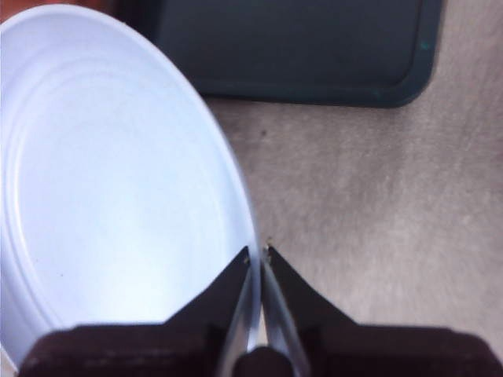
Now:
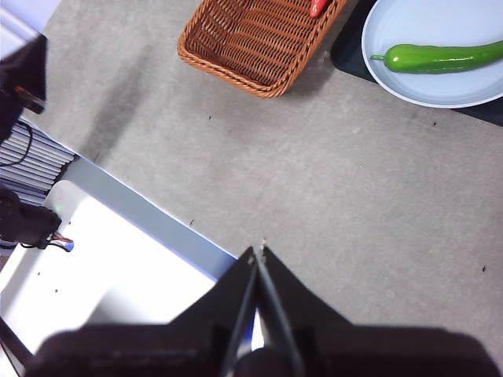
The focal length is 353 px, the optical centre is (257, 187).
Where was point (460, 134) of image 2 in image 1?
[300, 139]
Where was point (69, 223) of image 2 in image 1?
out of view
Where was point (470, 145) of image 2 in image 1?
[318, 152]
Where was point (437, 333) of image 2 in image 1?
on the gripper
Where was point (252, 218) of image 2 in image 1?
hidden
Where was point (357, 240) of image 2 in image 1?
hidden
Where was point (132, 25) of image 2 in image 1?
out of view
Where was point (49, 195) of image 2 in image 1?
out of view
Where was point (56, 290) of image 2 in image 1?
out of view
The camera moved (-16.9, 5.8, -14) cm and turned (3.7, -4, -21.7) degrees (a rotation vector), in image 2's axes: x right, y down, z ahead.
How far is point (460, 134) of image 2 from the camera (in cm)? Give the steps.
In image 1: (300, 139)
Lens distortion: small
With the camera's turn undone = (300, 139) rotated by (-3.7, 4, 21.7) degrees = (335, 185)
Disparity in x = 335 - 460 = -125 px
Pixels from centre = 335 - 257 = 78 px
Depth = (focal length * move right - pixels from centre * move ahead) / disparity = (353 * (-16.9) - 78 * (-14)) / (-125) = (-5965.7 - (-1092)) / (-125) = -4873.7 / (-125) = 39.0 cm
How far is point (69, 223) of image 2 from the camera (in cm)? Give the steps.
In image 1: out of view, so can't triangulate
Depth by eye ≈ 57.2 cm
